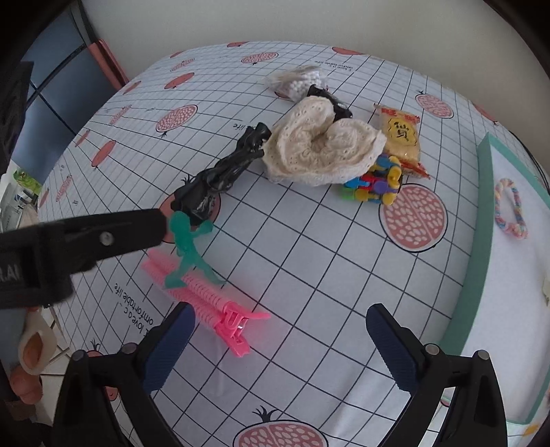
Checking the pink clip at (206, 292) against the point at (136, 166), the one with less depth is the pink clip at (206, 292).
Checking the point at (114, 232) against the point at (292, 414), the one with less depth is the point at (114, 232).
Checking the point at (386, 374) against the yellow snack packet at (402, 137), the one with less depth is the point at (386, 374).
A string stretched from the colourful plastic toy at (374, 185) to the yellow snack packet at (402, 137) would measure 2.7 in.
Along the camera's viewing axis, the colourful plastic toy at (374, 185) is 5.1 in out.
